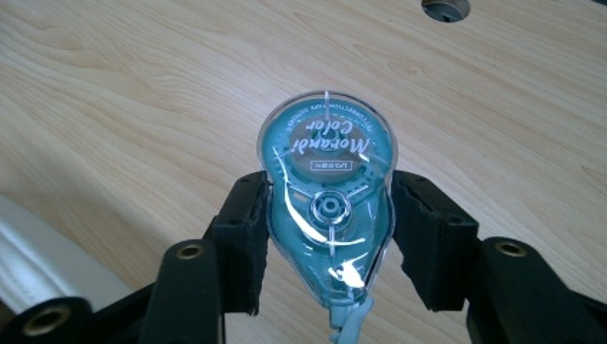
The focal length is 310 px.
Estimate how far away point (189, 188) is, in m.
0.25
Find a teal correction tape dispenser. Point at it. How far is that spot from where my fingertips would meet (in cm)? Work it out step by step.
Where the fingertips would meet: pixel (327, 190), depth ~ 11.2 cm
Teal correction tape dispenser: pixel (325, 141), depth ~ 9.0 cm
Ahead = object depth - fingertip depth = 9.0 - 11.2 = -2.2 cm
Right of the fingertips ~ -0.2 cm
Down from the fingertips ~ -1.5 cm
Distance = sqrt(ahead**2 + right**2 + down**2) = sqrt((-2.2)**2 + (-0.2)**2 + (-1.5)**2) = 2.7 cm
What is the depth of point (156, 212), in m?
0.24
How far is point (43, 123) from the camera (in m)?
0.28
